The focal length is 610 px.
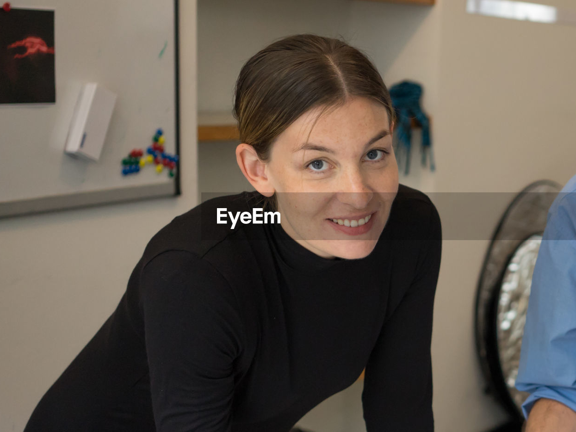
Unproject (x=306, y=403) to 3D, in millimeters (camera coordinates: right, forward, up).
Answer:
(30, 1009, -312)

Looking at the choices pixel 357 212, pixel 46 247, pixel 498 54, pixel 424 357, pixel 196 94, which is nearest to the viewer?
pixel 357 212

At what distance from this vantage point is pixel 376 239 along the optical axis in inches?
34.5

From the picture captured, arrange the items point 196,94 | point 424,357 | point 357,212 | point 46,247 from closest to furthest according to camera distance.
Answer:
1. point 357,212
2. point 424,357
3. point 46,247
4. point 196,94

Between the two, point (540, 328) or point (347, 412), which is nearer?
point (540, 328)

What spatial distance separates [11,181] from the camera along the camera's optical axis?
46.2 inches

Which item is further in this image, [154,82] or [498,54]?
[498,54]

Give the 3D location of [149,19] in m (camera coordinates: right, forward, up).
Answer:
(-0.30, 1.32, 0.43)

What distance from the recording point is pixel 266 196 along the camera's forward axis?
927mm

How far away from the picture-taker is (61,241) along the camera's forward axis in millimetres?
1284

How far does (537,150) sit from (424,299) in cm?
128

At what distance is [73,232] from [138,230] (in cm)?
15

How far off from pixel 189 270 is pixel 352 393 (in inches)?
54.9

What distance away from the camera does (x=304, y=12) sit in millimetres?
1925

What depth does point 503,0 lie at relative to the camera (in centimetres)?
190

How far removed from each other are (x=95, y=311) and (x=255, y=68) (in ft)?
2.53

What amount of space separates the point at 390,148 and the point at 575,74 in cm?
165

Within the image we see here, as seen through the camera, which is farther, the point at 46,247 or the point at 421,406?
the point at 46,247

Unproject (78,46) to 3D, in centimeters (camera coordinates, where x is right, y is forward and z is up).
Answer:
(-42, 122, 34)

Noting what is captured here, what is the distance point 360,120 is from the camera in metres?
0.80

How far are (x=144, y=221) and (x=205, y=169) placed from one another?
0.45m

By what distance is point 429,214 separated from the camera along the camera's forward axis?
1055mm

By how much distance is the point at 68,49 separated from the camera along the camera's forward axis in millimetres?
1207
